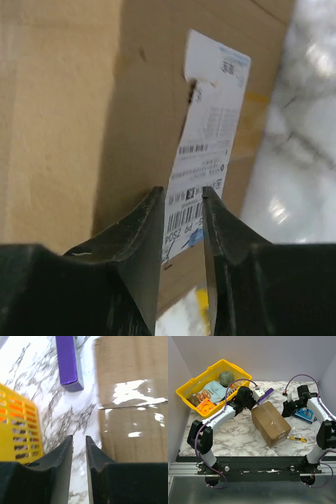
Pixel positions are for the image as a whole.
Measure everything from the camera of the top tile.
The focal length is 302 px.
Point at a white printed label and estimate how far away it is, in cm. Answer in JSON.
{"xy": [205, 152], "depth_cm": 17.9}
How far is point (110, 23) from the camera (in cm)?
10.3
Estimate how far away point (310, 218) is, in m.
0.252
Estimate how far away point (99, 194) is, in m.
0.118
